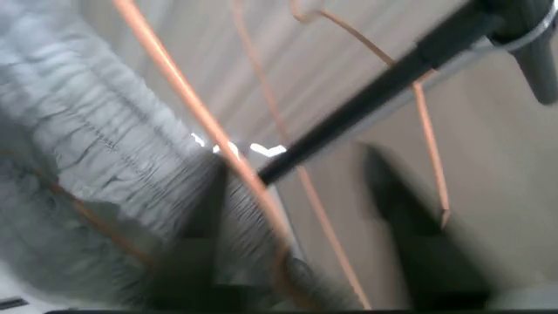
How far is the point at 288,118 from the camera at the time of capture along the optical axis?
142.9cm

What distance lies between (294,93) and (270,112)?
0.149 meters

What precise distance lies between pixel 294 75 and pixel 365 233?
77.2cm

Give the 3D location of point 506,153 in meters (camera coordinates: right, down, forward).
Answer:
(0.787, -0.016, 0.948)

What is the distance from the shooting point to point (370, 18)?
3.213 feet

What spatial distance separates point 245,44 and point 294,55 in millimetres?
196

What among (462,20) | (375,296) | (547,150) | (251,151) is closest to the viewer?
(462,20)

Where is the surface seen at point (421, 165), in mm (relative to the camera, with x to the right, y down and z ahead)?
(587, 30, 1134)

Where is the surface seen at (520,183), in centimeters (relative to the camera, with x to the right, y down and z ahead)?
(80.9, 8.5, 91.8)

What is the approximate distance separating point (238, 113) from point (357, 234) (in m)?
0.782

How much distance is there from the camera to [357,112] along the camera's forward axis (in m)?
0.220

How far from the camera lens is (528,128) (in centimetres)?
91.5

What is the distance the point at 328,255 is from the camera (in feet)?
4.661

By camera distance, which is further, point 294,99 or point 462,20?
point 294,99

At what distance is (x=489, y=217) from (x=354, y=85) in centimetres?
74.8

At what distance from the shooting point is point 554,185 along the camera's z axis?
2.837 ft

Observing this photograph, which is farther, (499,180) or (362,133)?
(362,133)

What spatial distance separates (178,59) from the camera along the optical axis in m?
0.922

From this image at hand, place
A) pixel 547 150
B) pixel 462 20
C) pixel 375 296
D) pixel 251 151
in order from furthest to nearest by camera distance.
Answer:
1. pixel 251 151
2. pixel 375 296
3. pixel 547 150
4. pixel 462 20

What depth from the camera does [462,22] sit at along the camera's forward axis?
0.162m

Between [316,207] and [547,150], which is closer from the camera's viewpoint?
[547,150]

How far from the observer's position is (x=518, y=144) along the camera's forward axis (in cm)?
92.9

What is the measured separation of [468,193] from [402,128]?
0.351 m
